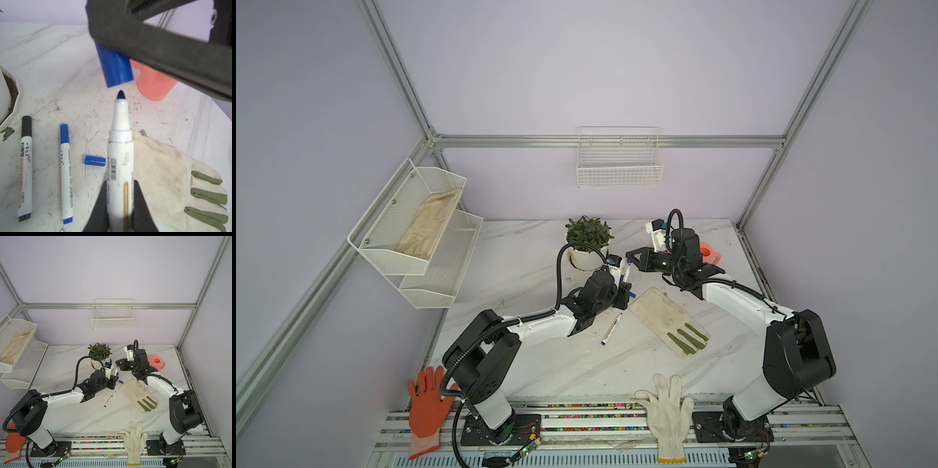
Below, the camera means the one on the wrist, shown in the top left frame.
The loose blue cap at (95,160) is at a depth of 22.2 centimeters.
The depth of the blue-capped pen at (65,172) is 19.9 centimeters.
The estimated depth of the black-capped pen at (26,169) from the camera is 18.7 centimeters.
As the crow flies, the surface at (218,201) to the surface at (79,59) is 43.7 centimeters.
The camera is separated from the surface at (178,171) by 26.1 centimeters.
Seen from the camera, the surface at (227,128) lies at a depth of 40.0 centimeters.
